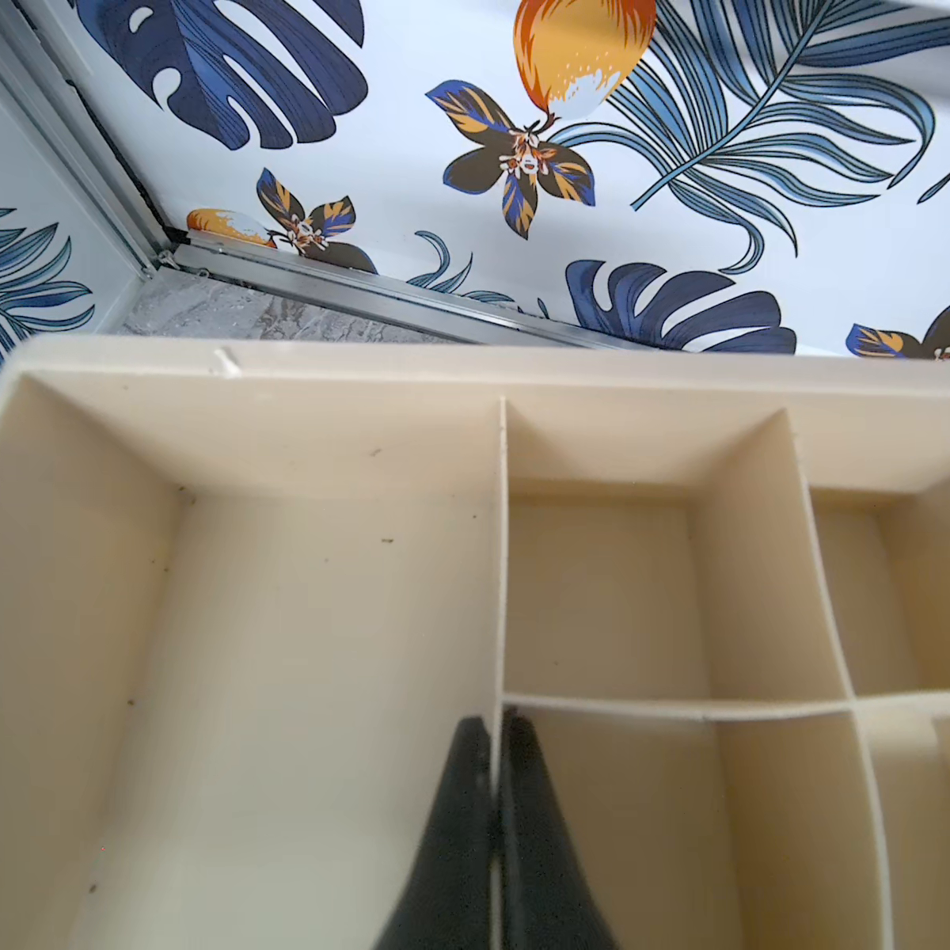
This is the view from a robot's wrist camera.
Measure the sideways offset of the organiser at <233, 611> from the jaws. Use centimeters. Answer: That's 6.6 cm left.
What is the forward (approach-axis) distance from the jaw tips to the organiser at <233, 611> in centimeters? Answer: Roughly 3.9 cm ahead of the tips.
